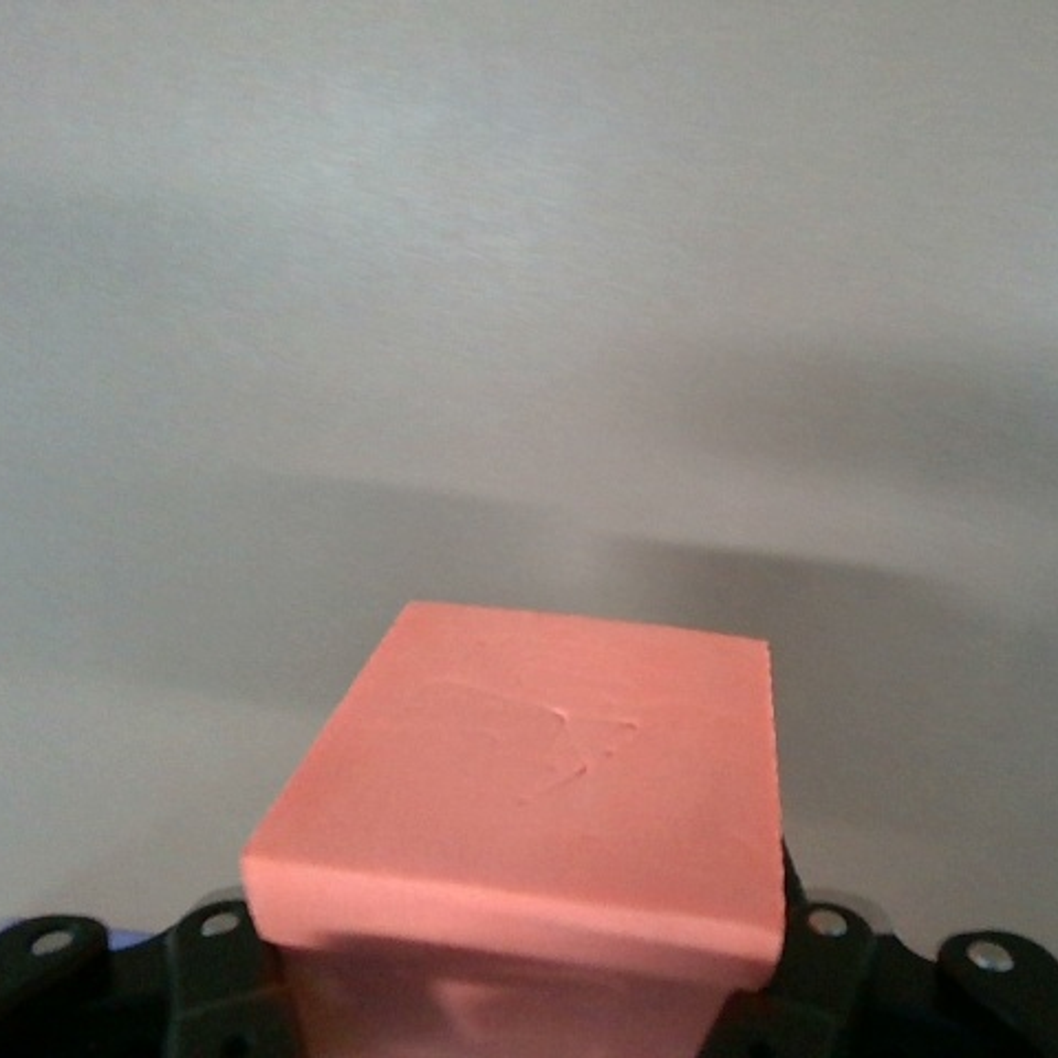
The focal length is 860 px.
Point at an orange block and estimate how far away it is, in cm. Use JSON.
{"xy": [516, 849], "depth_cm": 9.8}
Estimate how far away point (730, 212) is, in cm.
21.5
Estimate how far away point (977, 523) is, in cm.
22.9
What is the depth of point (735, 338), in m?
0.22
